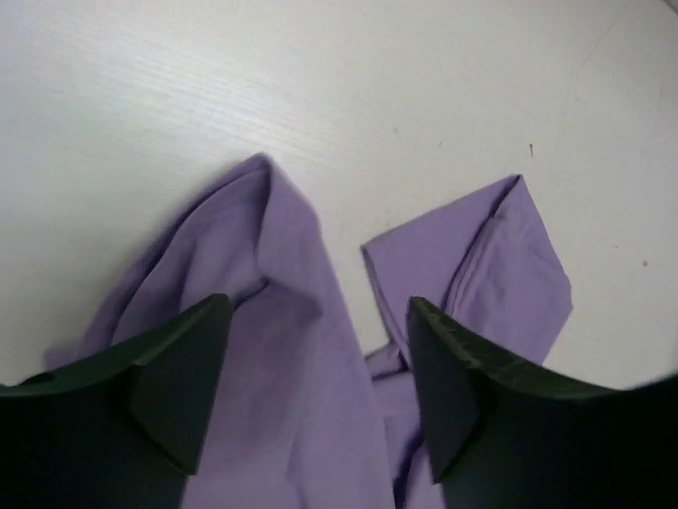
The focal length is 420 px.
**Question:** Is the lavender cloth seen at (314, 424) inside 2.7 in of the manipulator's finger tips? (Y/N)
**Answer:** N

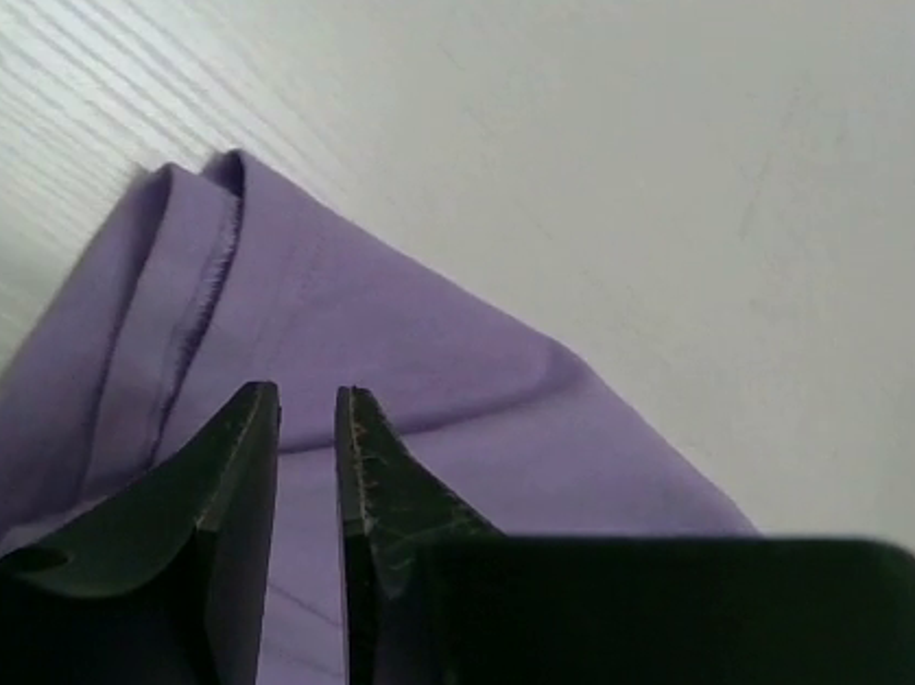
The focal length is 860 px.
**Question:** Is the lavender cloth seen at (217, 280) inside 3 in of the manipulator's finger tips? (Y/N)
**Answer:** Y

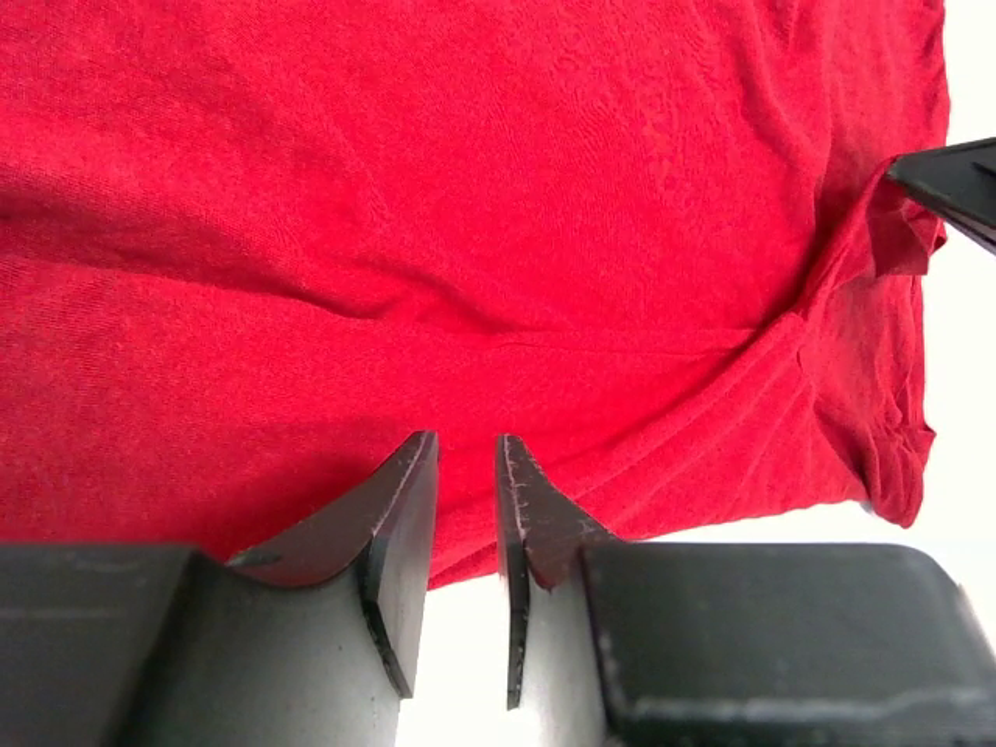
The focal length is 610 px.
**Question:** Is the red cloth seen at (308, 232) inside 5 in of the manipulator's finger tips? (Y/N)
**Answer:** Y

